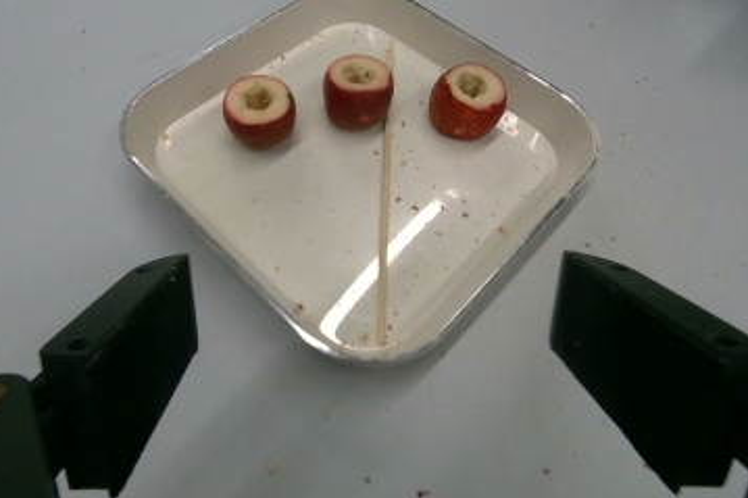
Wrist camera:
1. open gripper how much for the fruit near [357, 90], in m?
0.028m
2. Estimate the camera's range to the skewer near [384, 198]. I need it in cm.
17.9cm
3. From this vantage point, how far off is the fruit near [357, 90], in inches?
7.0in
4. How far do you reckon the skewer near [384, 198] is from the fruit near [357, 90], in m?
0.044m
